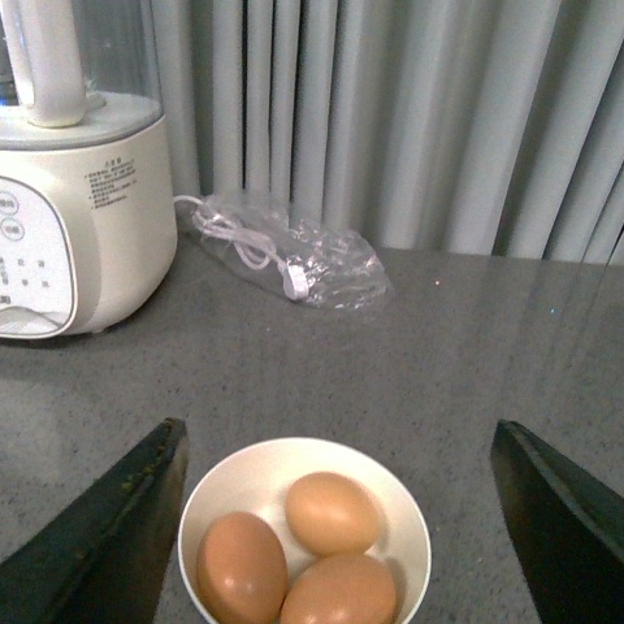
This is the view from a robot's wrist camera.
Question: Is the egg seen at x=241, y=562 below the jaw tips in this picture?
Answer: Yes

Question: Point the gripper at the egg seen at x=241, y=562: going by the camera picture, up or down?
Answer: Down

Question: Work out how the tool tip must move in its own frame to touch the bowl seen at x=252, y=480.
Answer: Left: 29 millimeters / down: 152 millimeters / forward: 128 millimeters

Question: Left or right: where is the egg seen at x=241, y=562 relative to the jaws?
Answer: Left

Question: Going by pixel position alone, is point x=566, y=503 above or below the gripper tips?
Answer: Below

